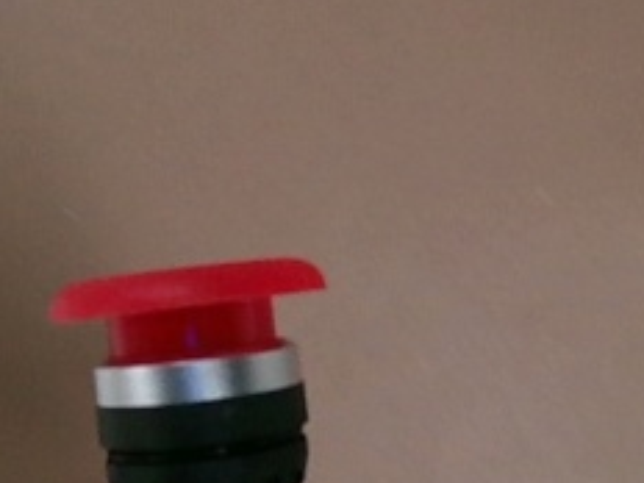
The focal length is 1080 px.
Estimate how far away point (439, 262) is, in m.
0.38
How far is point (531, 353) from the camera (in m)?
0.37
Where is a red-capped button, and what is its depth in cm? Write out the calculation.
Pixel: (187, 312)
Endpoints: (184, 267), (193, 355)
Size in pixels = sqrt((193 - 184)^2 + (355 - 267)^2) = 88 px
Physical size: about 1.2 cm
Distance = focal length * physical size / size in pixels = 1080 * 1.2 / 88 = 14.7 cm
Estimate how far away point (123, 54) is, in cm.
37.7
